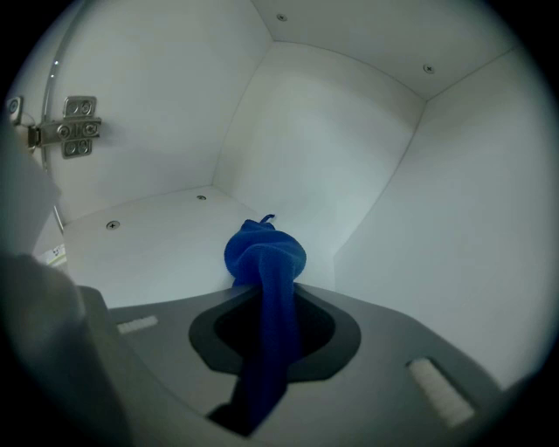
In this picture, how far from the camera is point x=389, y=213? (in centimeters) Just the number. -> 13.3
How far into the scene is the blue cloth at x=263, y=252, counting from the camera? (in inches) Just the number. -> 4.3
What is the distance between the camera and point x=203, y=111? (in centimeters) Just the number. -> 13.6
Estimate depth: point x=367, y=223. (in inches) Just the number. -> 6.8
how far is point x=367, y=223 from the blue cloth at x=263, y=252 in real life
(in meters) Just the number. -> 0.157
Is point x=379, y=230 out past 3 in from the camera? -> yes
